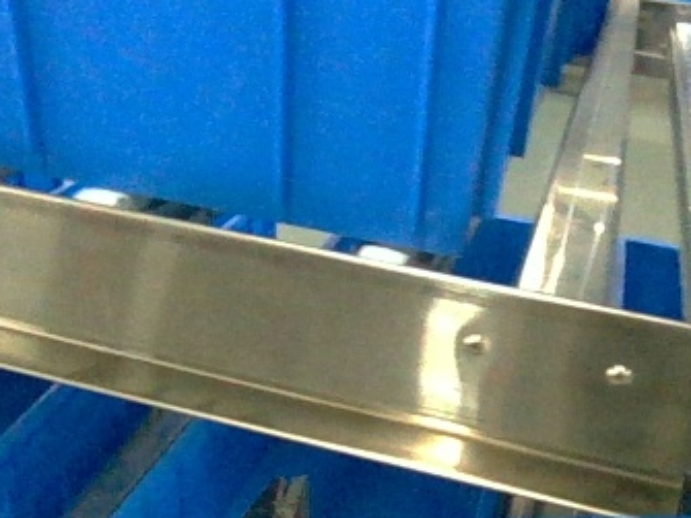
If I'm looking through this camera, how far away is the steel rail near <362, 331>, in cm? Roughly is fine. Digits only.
34
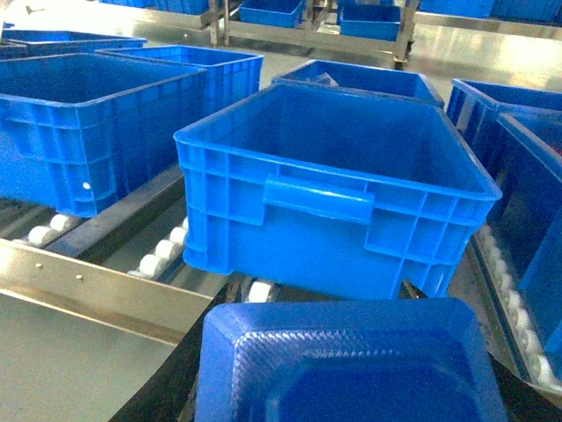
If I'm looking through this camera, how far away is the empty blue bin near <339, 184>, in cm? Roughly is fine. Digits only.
33
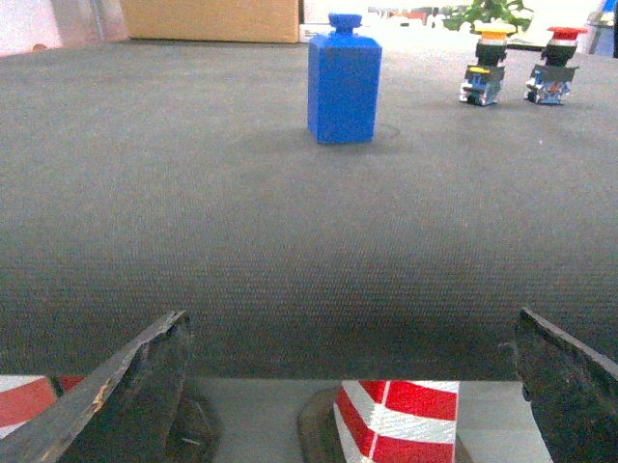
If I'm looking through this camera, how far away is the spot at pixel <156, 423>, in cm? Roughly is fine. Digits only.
8
